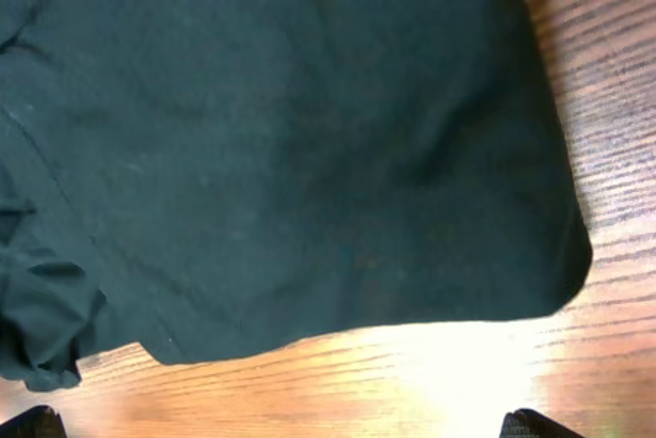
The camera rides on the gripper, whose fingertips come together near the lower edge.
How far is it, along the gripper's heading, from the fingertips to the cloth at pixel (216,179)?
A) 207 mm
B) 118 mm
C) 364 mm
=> B
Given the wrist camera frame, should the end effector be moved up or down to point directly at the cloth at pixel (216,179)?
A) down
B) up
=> B
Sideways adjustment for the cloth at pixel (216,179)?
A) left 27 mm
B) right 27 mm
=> A
